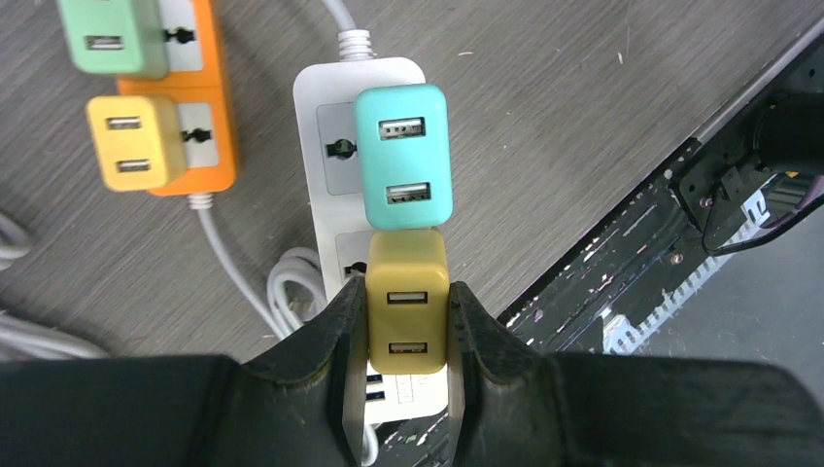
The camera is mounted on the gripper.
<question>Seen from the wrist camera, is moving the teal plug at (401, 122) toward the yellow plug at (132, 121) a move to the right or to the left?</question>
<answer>left</answer>
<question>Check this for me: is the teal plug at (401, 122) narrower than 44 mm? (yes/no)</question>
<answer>Yes.</answer>
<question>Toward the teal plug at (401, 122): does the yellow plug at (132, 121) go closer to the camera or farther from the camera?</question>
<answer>closer</answer>
